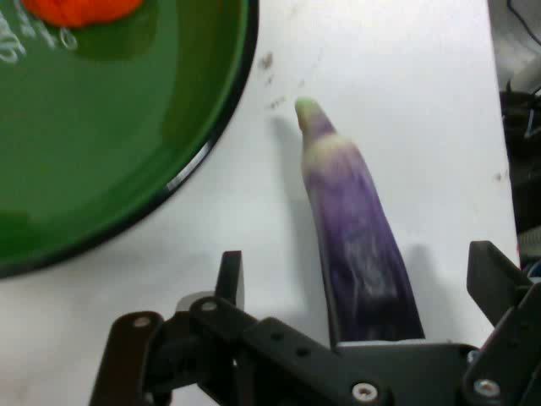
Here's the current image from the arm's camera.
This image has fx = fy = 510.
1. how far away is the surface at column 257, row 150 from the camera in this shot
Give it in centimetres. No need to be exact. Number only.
26
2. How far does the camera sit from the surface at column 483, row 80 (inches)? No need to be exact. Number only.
11
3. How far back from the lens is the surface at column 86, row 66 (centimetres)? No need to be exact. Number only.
24
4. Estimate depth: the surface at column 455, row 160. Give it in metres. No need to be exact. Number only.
0.27
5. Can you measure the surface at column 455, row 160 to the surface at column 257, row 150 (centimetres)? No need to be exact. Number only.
10
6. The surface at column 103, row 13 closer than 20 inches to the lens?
yes
